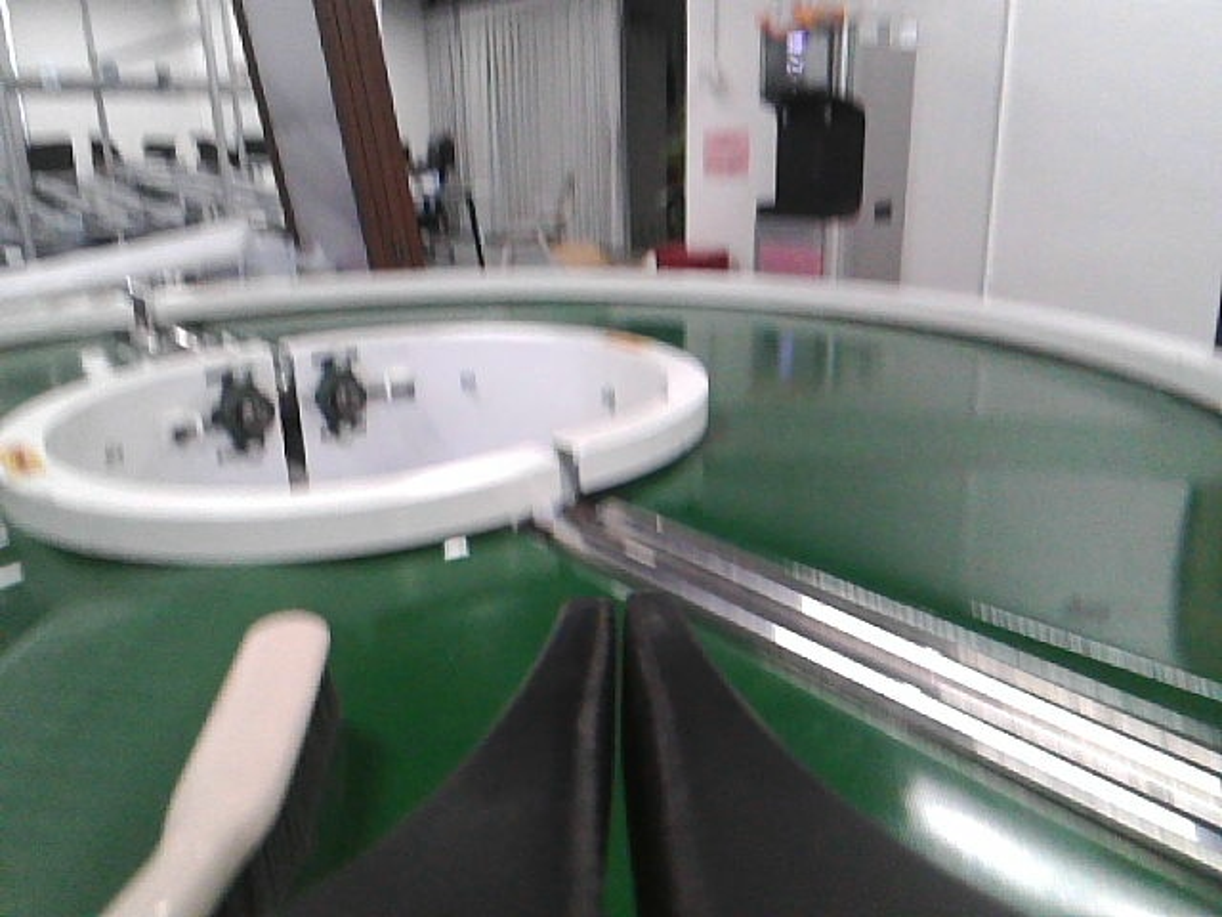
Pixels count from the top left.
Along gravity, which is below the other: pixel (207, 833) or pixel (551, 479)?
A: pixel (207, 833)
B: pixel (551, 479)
B
